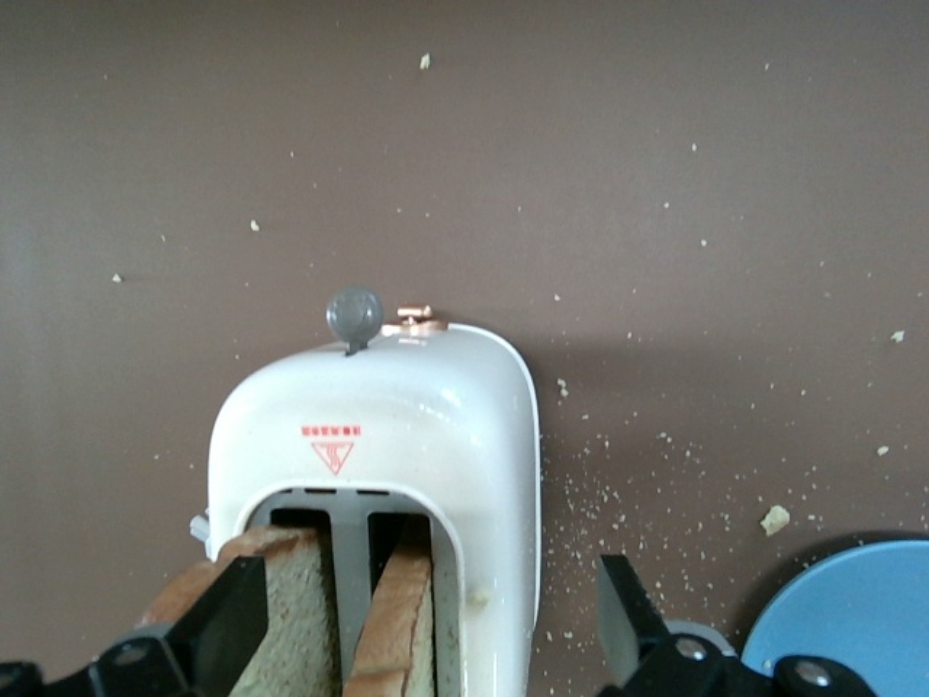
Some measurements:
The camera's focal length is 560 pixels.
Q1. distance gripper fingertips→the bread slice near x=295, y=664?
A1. 9.3 centimeters

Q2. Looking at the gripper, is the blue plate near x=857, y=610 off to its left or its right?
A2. Right

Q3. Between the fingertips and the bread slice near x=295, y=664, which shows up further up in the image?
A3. The fingertips

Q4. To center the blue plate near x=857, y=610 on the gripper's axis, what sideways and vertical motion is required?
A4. 24.7 centimeters right, then 11.0 centimeters down

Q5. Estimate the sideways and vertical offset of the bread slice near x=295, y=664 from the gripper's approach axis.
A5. 5.6 centimeters left, then 6.0 centimeters down

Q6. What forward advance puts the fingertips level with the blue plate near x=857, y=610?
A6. 16.9 centimeters

